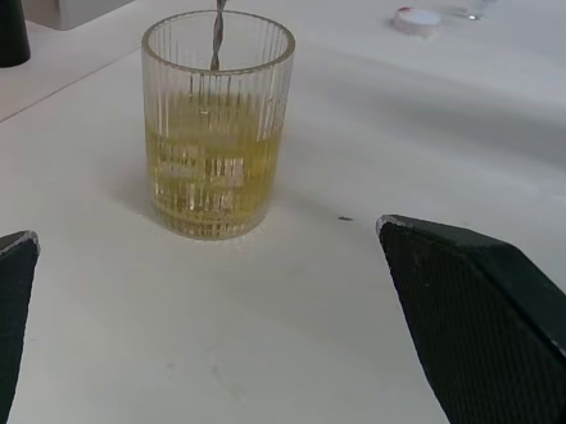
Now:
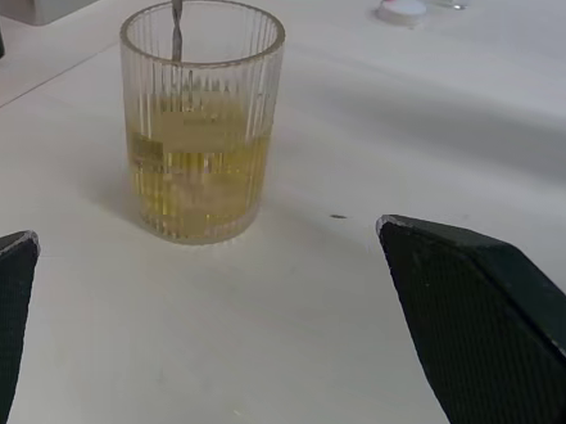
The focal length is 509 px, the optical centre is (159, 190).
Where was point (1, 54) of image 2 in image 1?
[28, 57]
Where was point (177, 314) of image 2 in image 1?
[189, 304]
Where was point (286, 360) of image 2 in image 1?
[290, 349]
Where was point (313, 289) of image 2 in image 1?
[318, 285]
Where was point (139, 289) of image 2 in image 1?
[154, 280]
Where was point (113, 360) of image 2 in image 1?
[128, 344]
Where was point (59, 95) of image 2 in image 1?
[82, 97]
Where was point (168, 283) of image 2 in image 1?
[181, 275]
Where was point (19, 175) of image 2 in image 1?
[44, 172]
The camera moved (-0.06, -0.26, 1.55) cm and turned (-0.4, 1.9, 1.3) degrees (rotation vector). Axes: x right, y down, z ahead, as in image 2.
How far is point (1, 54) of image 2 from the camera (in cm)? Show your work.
Same point in image 1: (28, 57)
Lens distortion: small
With the camera's turn undone = (28, 57) rotated by (0.4, -1.9, -1.3) degrees = (7, 55)
Shift in x = 7 - 1 = 6 px, too small to triangulate
Estimated depth ≈ 40.5 cm
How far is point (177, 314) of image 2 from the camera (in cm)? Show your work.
Same point in image 1: (189, 304)
Lens distortion: small
With the camera's turn undone = (189, 304) rotated by (0.4, -1.9, -1.3) degrees = (175, 300)
Shift in y = 300 - 314 = -14 px
Pixels from centre = 300 - 190 = 110 px
Depth = (focal length · move down - pixels from centre · move ahead) / shift = (509 · (-0.26) - 110 · 1.55) / (-14) = (-132.34 - 170.5) / (-14) = -302.84 / (-14) = 21.6 cm
